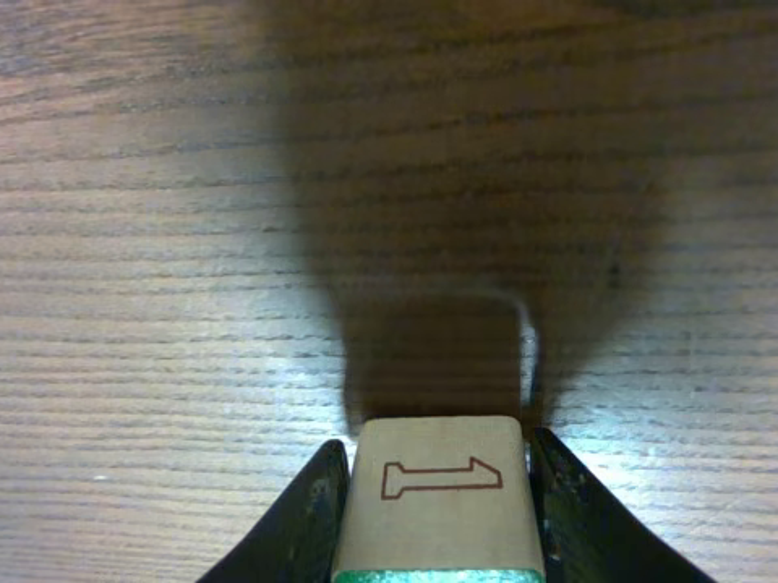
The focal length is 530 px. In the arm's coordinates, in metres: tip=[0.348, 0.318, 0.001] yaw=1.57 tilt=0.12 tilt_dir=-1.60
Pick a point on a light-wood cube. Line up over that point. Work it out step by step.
Light-wood cube: at (435, 476)
Spot straight below the gripper: (430, 449)
Gap right in the image ≈ 0.003 m
Gap up in the image ≈ 0.010 m (measured in the arm's xy plane; from this camera angle, the point appears below the landing spot)
Image right, in the arm's axes = (cos(yaw), sin(yaw)) = (cos(1.57), sin(1.57)) = (0.001, 1.000)
Image up, in the arm's axes = (-sin(yaw), cos(yaw)) = (-1.000, 0.001)
Move = gap right × image right + gap up × image up = 0.003 × (0.001, 1.000) + 0.010 × (-1.000, 0.001) = (-0.010, 0.003) m
New position = tip + move = (0.348, 0.318) + (-0.010, 0.003) = (0.338, 0.321) m
Distance to move = √((-0.010)² + 0.003²) = 0.010 m
Lined up already (within 0.02 m)? 0.010 < 0.02, so yes
